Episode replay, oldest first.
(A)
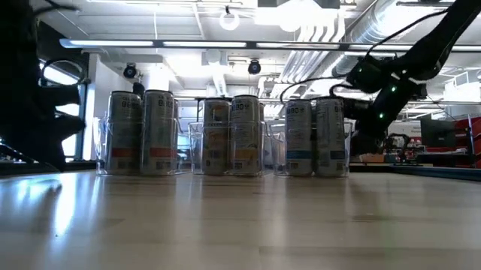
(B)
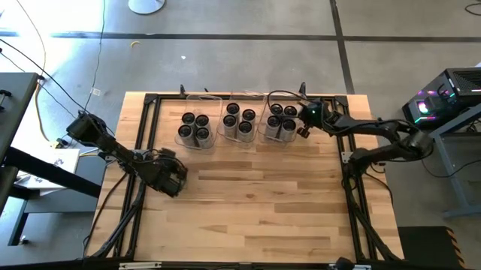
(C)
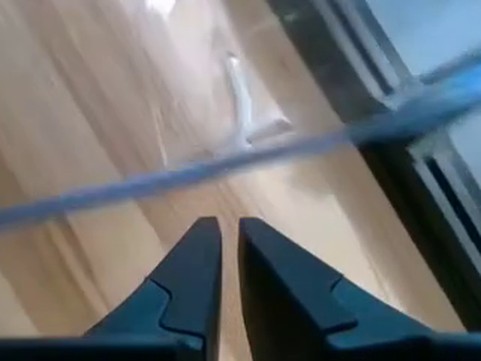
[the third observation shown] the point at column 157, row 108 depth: 6 in
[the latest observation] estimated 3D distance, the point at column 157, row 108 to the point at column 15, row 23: 2 in
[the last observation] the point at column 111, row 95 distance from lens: 6 in
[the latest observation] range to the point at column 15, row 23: 6 in
